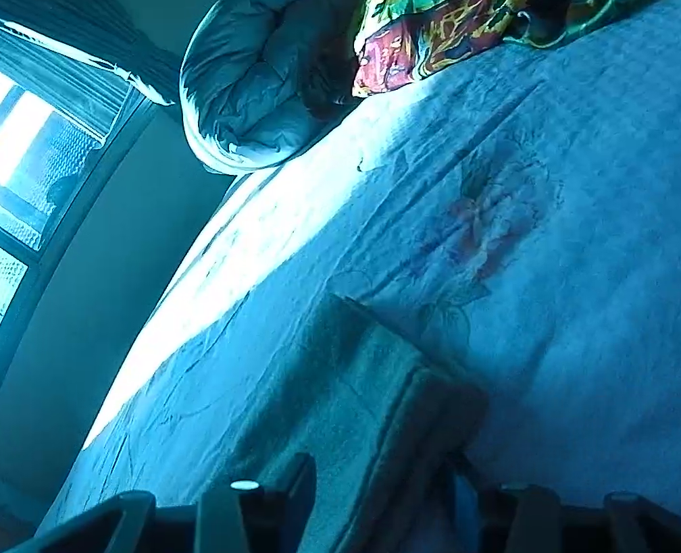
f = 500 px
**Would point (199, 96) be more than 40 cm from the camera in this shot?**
Yes.

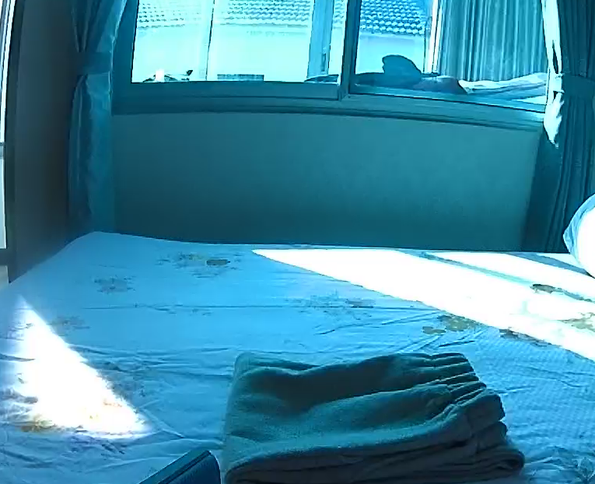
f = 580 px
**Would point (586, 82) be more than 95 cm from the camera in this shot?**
Yes.

